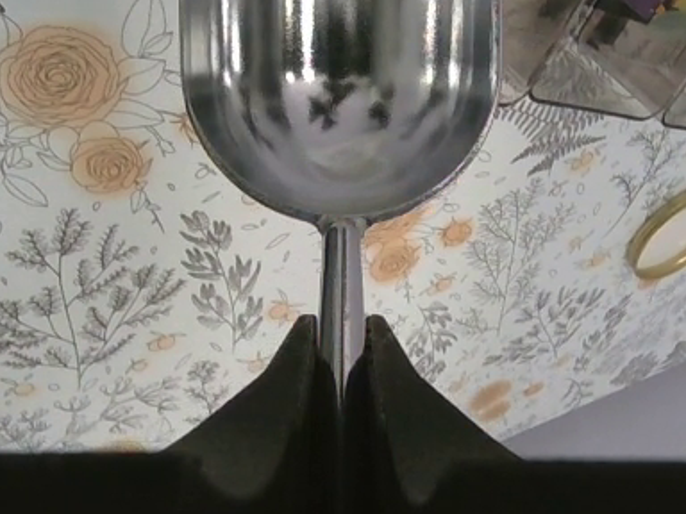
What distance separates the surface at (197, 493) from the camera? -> 3.9 centimeters
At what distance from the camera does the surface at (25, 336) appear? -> 31.2 centimeters
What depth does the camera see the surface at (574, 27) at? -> 30.8 centimeters
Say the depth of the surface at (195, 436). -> 8.4 centimeters
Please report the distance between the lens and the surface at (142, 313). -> 33.3 centimeters
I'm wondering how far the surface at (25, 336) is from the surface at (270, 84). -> 24.6 centimeters
